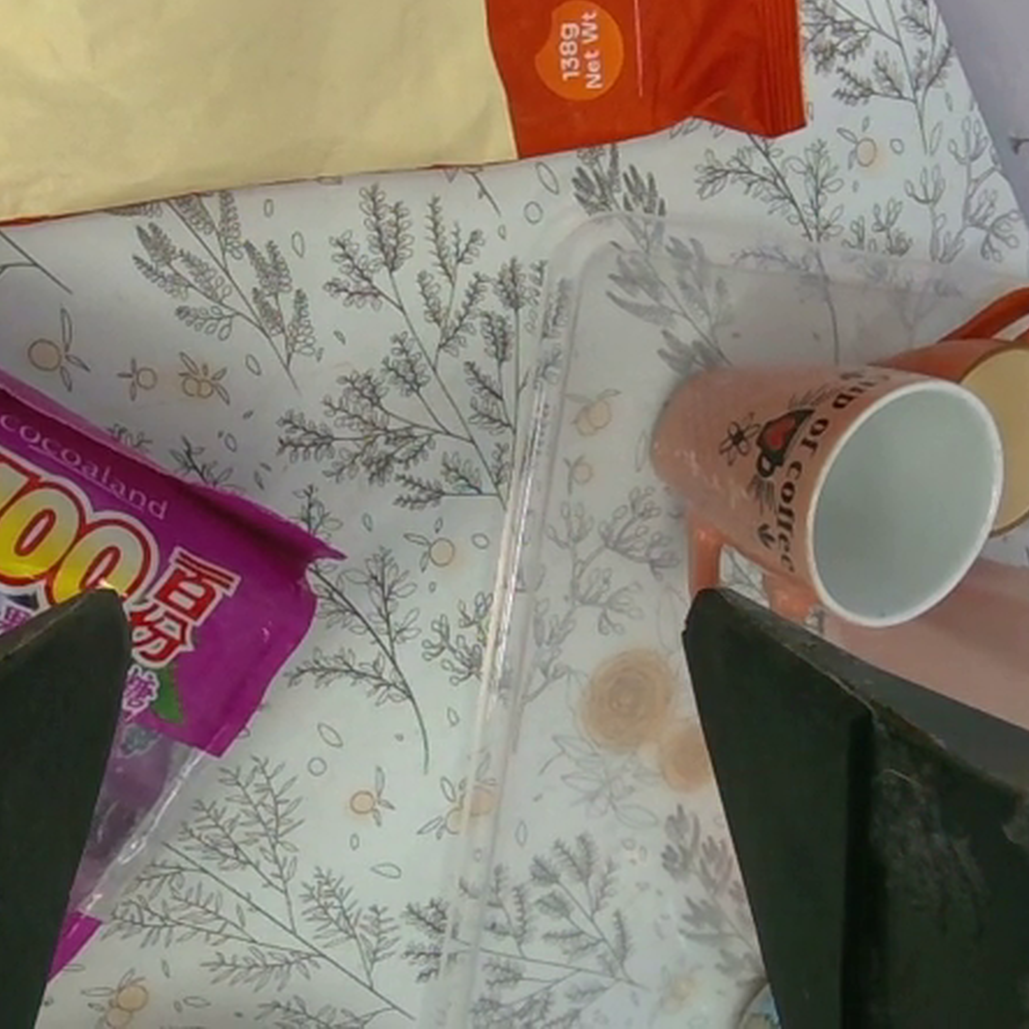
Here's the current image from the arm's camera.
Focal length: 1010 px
Seen through the front of a slide of this image, which side holds the mug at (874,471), right or left?
A: right
B: left
Answer: A
If the goal is to get the mug nearer the photo's vertical midline, should I tap its right or left side?
A: right
B: left
Answer: A
